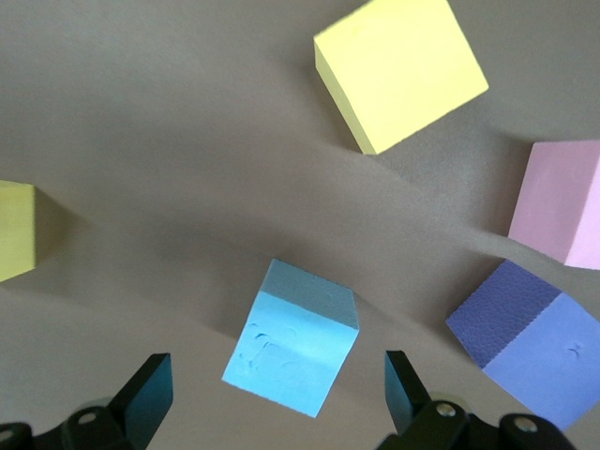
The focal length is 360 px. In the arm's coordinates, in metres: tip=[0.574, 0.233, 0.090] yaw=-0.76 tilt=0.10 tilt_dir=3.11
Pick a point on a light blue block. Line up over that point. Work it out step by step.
Light blue block: at (301, 328)
Spot straight below the gripper: (286, 324)
Offset right in the picture ≈ 0.008 m
Offset up in the picture ≈ -0.002 m
Picture right, in the arm's axes = (cos(yaw), sin(yaw)) = (cos(-0.76), sin(-0.76)) = (0.725, -0.689)
Picture up, in the arm's axes = (-sin(yaw), cos(yaw)) = (0.689, 0.725)
Move = offset right × picture right + offset up × picture up = 0.008 × (0.725, -0.689) + (-0.002) × (0.689, 0.725) = (0.004, -0.007) m
Goal = tip + move = (0.574, 0.233) + (0.004, -0.007) = (0.578, 0.226) m
Distance to move = √(0.004² + (-0.007)²) = 0.008 m
Lined up to begin with (within 0.02 m)? 0.008 < 0.02, so yes
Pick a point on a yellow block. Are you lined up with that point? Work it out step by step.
Yellow block: at (17, 197)
Spot straight below the gripper: (286, 324)
Offset right in the picture ≈ -0.181 m
Offset up in the picture ≈ 0.068 m
Picture right, in the arm's axes = (cos(yaw), sin(yaw)) = (cos(-0.76), sin(-0.76)) = (0.725, -0.689)
Picture up, in the arm's axes = (-sin(yaw), cos(yaw)) = (0.689, 0.725)
Move = offset right × picture right + offset up × picture up = -0.181 × (0.725, -0.689) + 0.068 × (0.689, 0.725) = (-0.084, 0.174) m
Goal = tip + move = (0.574, 0.233) + (-0.084, 0.174) = (0.490, 0.407) m
Distance to move = √((-0.084)² + 0.174²) = 0.193 m
Lined up (within 0.02 m)? 0.193 ≥ 0.02, so no
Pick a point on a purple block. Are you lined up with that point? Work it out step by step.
Purple block: at (532, 337)
Spot straight below the gripper: (286, 324)
Offset right in the picture ≈ 0.132 m
Offset up in the picture ≈ -0.007 m
Picture right, in the arm's axes = (cos(yaw), sin(yaw)) = (cos(-0.76), sin(-0.76)) = (0.725, -0.689)
Picture up, in the arm's axes = (-sin(yaw), cos(yaw)) = (0.689, 0.725)
Move = offset right × picture right + offset up × picture up = 0.132 × (0.725, -0.689) + (-0.007) × (0.689, 0.725) = (0.091, -0.096) m
Goal = tip + move = (0.574, 0.233) + (0.091, -0.096) = (0.665, 0.137) m
Distance to move = √(0.091² + (-0.096)²) = 0.132 m
Lined up (within 0.02 m)? 0.132 ≥ 0.02, so no
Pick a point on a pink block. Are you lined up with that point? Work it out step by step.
Pink block: at (557, 211)
Spot straight below the gripper: (286, 324)
Offset right in the picture ≈ 0.148 m
Offset up in the picture ≈ 0.059 m
Picture right, in the arm's axes = (cos(yaw), sin(yaw)) = (cos(-0.76), sin(-0.76)) = (0.725, -0.689)
Picture up, in the arm's axes = (-sin(yaw), cos(yaw)) = (0.689, 0.725)
Move = offset right × picture right + offset up × picture up = 0.148 × (0.725, -0.689) + 0.059 × (0.689, 0.725) = (0.148, -0.059) m
Goal = tip + move = (0.574, 0.233) + (0.148, -0.059) = (0.722, 0.174) m
Distance to move = √(0.148² + (-0.059)²) = 0.159 m
Lined up (within 0.02 m)? 0.159 ≥ 0.02, so no
